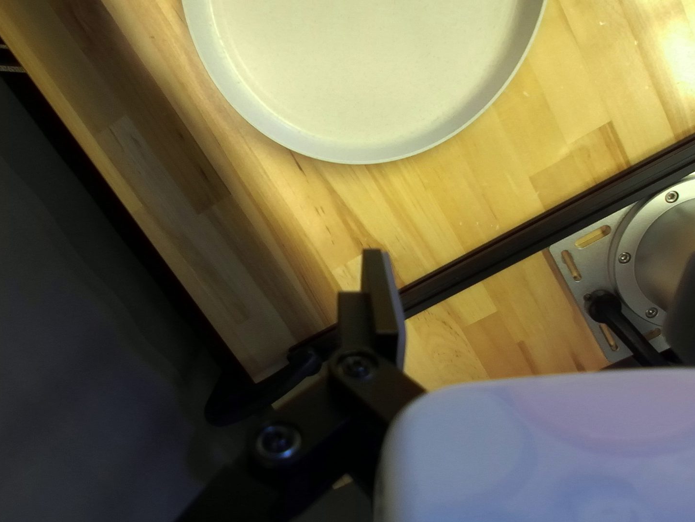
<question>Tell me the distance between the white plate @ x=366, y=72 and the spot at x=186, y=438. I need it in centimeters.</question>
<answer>roughly 35.0 centimeters</answer>
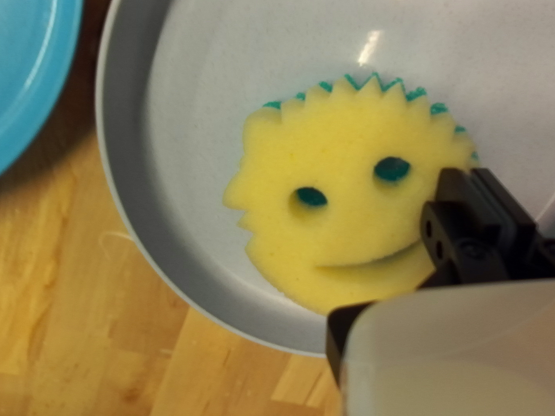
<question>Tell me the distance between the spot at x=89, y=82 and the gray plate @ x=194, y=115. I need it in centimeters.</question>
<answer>roughly 4.6 centimeters</answer>
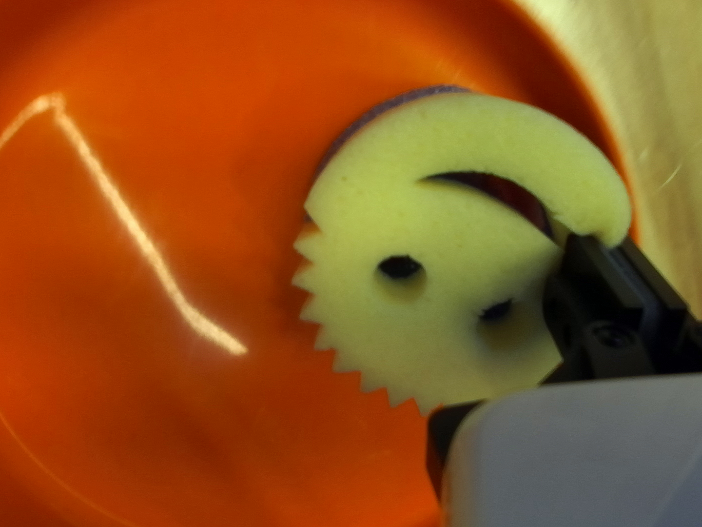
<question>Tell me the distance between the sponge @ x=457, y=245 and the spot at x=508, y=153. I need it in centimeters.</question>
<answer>roughly 2.9 centimeters</answer>
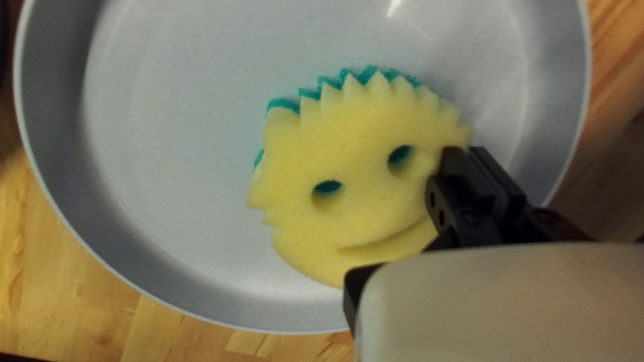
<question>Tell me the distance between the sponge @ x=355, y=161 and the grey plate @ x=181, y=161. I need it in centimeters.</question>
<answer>roughly 9.4 centimeters</answer>
